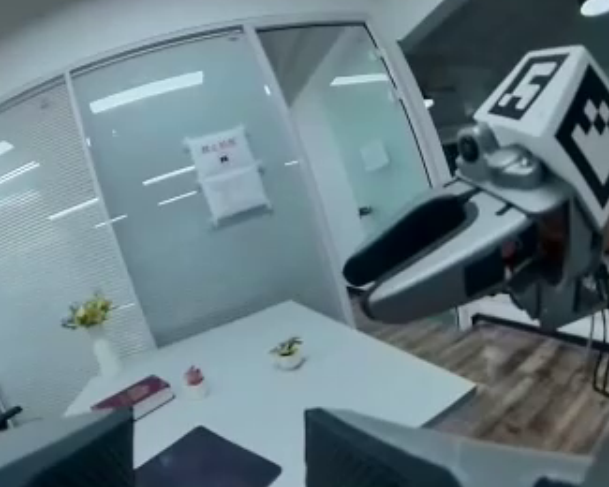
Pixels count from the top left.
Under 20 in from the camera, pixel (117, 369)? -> no
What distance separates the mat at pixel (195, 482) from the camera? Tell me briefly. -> The mat at pixel (195, 482) sits about 13.9 in away.
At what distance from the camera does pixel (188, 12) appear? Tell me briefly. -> Estimated at 57.2 in.
